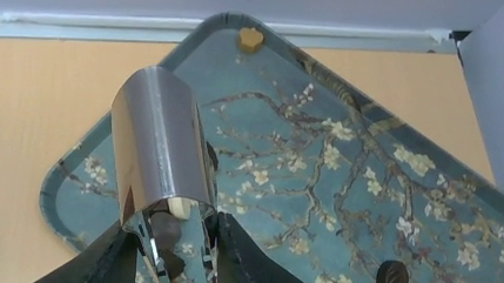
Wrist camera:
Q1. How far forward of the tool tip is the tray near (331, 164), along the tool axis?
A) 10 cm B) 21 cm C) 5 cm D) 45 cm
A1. B

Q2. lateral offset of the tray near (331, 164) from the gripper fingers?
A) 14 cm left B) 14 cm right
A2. B

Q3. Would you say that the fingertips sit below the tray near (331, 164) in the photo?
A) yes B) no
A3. A

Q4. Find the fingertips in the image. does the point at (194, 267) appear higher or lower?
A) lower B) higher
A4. A

